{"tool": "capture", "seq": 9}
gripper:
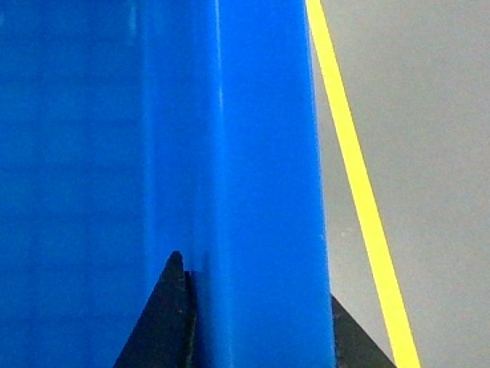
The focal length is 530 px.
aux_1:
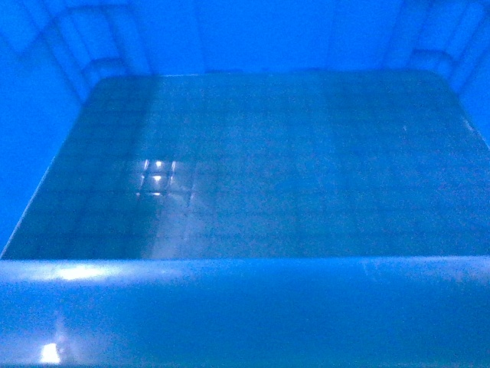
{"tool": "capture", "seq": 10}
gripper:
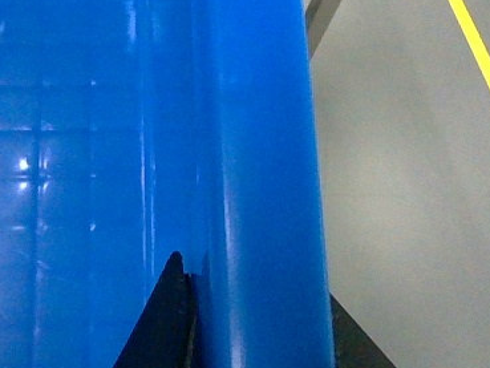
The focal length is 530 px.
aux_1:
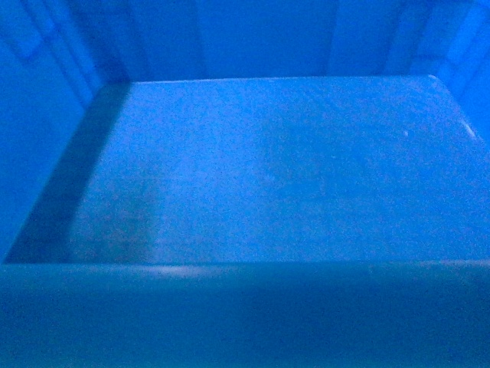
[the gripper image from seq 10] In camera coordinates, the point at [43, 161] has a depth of 0.224 meters.
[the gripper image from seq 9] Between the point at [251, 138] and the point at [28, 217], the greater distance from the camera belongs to the point at [28, 217].
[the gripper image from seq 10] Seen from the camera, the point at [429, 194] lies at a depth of 1.250 meters.
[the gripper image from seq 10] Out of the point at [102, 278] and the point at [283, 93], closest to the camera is the point at [283, 93].
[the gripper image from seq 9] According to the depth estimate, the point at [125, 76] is 0.238 meters from the camera.
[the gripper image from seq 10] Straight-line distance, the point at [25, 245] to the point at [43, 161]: 0.037 meters.
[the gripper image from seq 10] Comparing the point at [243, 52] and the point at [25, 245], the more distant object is the point at [25, 245].
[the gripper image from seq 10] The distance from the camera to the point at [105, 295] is 0.217 meters.
